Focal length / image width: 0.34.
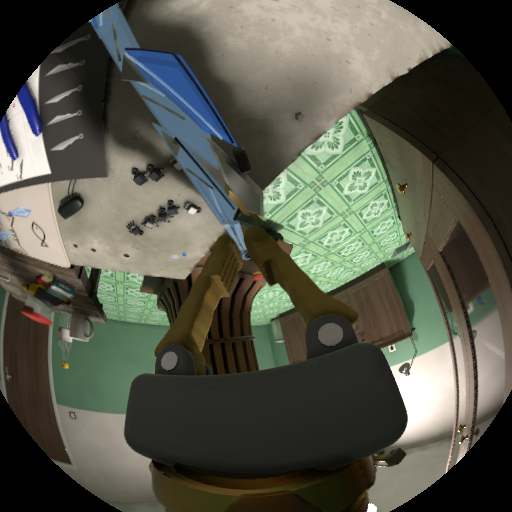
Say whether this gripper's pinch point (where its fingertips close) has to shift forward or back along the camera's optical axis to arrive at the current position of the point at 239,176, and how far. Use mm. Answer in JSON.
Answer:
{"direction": "back", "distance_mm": 65}

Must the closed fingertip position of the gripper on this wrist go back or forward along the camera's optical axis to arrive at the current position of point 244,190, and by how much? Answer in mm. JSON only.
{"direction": "back", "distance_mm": 57}

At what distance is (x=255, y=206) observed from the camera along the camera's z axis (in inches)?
3.48

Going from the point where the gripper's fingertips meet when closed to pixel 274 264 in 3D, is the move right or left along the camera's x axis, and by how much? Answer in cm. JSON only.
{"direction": "right", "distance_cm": 2.0}

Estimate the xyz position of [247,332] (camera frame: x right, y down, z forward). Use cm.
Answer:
(-2.7, 24.6, 52.3)

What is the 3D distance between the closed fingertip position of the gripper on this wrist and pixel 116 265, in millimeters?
210

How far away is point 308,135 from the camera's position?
110 millimetres

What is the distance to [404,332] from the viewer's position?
104.1 cm

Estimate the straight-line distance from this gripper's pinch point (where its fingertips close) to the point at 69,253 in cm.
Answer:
26.2

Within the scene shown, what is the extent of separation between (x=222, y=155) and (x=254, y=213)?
0.040 meters

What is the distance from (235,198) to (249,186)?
1.1 cm

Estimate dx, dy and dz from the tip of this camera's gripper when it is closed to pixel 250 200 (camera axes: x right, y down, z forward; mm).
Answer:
(7, -20, -51)

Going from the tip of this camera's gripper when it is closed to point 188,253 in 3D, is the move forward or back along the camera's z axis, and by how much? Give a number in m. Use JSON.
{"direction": "forward", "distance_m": 0.082}

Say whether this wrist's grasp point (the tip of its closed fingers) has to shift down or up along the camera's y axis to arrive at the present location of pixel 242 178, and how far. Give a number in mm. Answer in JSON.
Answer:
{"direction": "up", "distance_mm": 26}

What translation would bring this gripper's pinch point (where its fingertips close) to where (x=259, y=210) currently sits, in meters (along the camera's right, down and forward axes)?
(0.012, -0.016, -0.044)

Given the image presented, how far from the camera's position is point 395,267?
160.0cm

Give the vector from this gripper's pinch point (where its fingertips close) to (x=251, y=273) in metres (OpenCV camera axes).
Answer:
(-0.003, 0.061, 0.388)

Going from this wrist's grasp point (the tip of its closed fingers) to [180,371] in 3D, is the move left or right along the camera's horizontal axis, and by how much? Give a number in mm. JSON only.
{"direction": "left", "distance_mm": 19}

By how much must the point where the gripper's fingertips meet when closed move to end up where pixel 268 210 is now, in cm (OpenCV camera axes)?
(5.3, -14.8, 44.9)
